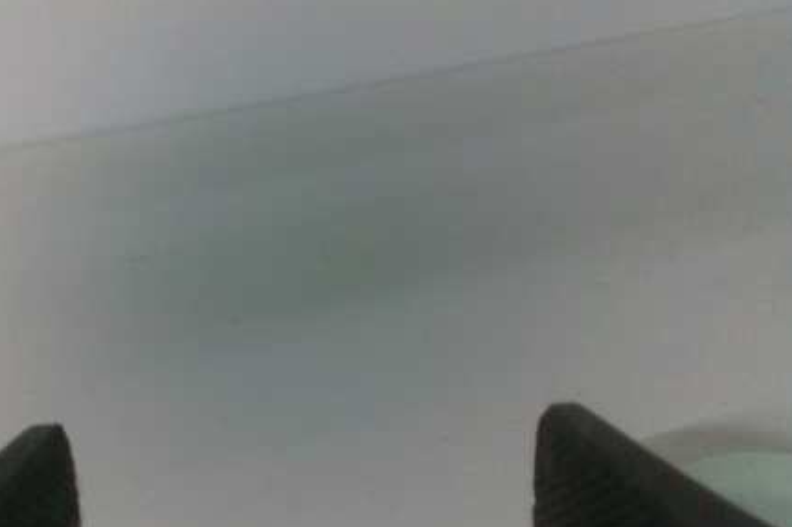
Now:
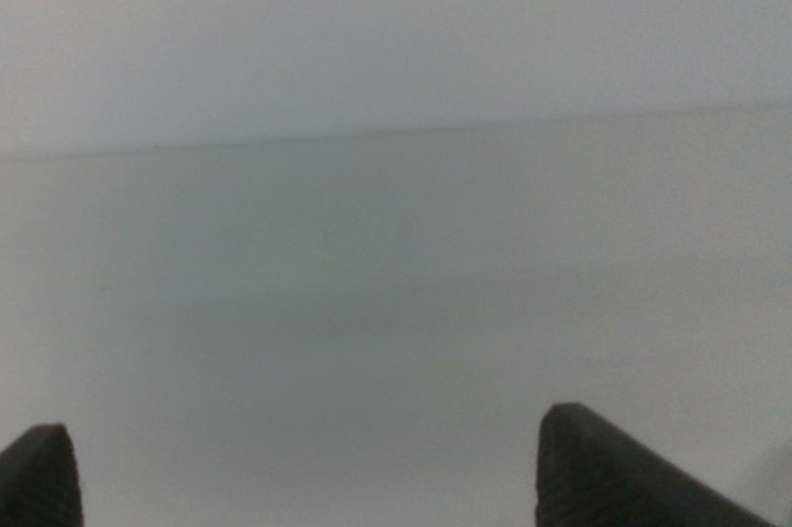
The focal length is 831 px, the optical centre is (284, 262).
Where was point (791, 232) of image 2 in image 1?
[599, 201]
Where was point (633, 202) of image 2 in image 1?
[446, 182]
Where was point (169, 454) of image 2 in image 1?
out of view
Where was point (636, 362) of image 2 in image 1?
[454, 377]
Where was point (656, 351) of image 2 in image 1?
[474, 361]
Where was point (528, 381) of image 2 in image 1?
[347, 415]
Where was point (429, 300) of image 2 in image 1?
[241, 328]
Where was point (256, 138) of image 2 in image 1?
[39, 138]
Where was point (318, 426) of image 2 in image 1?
[126, 506]
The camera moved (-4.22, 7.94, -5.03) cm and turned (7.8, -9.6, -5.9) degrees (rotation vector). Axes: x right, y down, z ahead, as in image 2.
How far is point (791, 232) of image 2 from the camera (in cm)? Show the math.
Same point in image 1: (599, 201)
Lens distortion: small
With the camera's turn undone = (599, 201) rotated by (-7.8, 9.6, 5.9) degrees = (771, 357)
Shift in y = 357 - 232 = 125 px
Pixels from centre = 357 - 262 = 95 px
Depth = (focal length * move down - pixels from centre * move ahead) / shift = (831 * 7.94 - 95 * (-5.03)) / 125 = (6598.14 - (-477.85)) / 125 = 7075.99 / 125 = 56.6 cm
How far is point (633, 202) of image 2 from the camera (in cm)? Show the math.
Same point in image 1: (446, 182)
Lens distortion: small
With the camera's turn undone = (446, 182) rotated by (-7.8, 9.6, 5.9) degrees = (598, 320)
Shift in y = 320 - 202 = 118 px
Pixels from centre = 320 - 262 = 58 px
Depth = (focal length * move down - pixels from centre * move ahead) / shift = (831 * 7.94 - 58 * (-5.03)) / 118 = (6598.14 - (-291.74)) / 118 = 6889.88 / 118 = 58.4 cm
